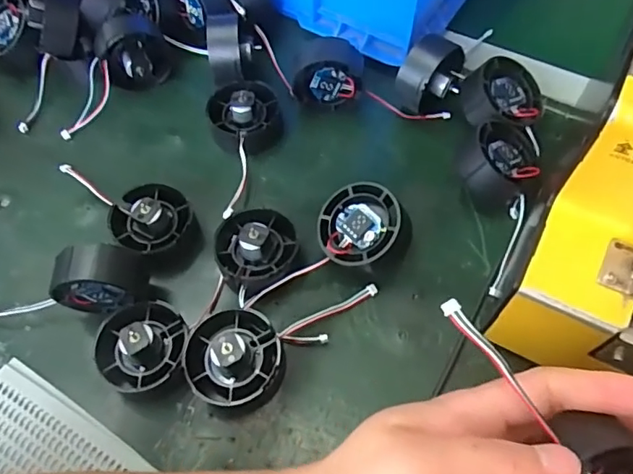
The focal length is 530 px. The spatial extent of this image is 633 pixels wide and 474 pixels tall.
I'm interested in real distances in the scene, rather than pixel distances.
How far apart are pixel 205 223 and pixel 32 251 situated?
0.408ft

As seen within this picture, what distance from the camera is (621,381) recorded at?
0.201 m

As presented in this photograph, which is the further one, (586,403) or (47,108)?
(47,108)

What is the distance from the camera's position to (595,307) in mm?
245

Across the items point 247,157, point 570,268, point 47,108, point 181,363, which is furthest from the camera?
point 47,108

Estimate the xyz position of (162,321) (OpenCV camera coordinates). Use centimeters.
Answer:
(-9.2, 5.1, 31.8)

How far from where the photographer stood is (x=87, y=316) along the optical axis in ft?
1.137

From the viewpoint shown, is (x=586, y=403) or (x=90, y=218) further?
(x=90, y=218)

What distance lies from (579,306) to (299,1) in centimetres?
32.0

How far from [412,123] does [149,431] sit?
27.5cm

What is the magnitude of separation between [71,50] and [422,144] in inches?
10.98

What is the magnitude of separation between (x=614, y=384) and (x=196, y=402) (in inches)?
8.19

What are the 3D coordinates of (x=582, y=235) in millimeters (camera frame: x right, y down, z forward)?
(128, -1, 259)

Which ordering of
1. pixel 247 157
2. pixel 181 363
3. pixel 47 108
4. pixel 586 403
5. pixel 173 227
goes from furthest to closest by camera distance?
pixel 47 108 > pixel 247 157 > pixel 173 227 > pixel 181 363 > pixel 586 403

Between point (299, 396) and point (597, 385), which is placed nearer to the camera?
point (597, 385)

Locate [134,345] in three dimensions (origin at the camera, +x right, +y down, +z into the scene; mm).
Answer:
(-100, 60, 294)

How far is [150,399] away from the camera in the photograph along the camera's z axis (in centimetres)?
30.1

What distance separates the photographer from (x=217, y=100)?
1.297ft

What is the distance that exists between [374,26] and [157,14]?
0.172 metres

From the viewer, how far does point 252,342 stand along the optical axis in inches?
11.84

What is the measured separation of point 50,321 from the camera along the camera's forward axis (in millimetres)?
333

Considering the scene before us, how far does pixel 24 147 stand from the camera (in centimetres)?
39.3

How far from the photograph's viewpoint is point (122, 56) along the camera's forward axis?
1.326ft
